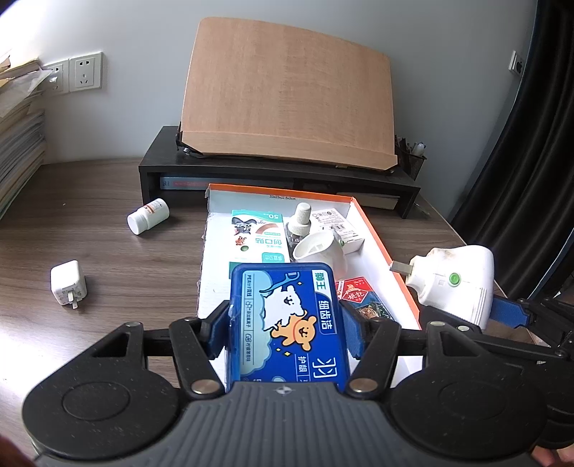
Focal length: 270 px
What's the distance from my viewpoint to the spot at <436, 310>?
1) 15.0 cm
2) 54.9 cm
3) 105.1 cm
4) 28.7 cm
1
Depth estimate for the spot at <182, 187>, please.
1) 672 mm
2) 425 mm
2
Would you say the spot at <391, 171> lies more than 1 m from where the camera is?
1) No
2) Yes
1
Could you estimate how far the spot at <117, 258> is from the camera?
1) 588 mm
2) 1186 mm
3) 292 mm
3
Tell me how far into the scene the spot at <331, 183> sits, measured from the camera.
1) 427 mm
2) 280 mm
1
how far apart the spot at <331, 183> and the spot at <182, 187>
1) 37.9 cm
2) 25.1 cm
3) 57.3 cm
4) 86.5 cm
2
